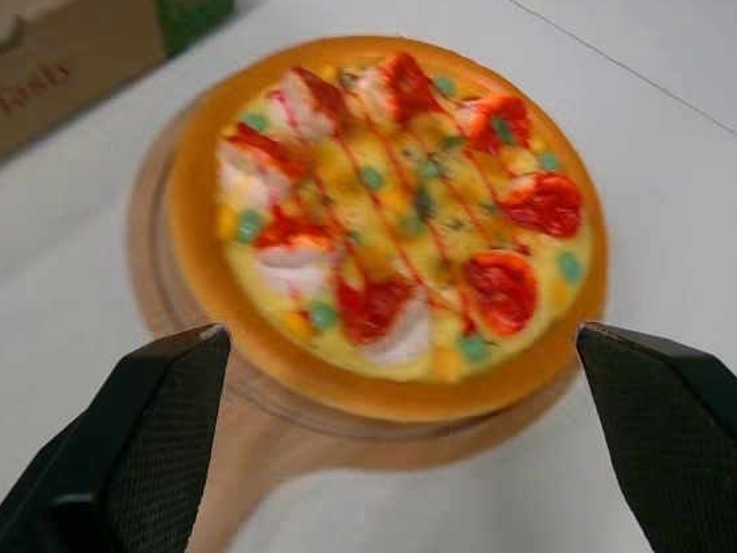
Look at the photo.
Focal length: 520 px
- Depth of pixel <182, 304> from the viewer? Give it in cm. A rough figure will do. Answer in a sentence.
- Pixel <182, 304> lies at roughly 20 cm from the camera.
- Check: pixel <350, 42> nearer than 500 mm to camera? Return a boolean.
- true
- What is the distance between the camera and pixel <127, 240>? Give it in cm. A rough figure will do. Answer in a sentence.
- From the viewpoint of this photo, pixel <127, 240> is 20 cm away.
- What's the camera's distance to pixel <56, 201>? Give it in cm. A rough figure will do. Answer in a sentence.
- The z-distance from the camera to pixel <56, 201> is 21 cm.
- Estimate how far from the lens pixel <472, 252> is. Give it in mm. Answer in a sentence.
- The distance between the lens and pixel <472, 252> is 177 mm.
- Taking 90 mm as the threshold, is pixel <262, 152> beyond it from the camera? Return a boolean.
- true
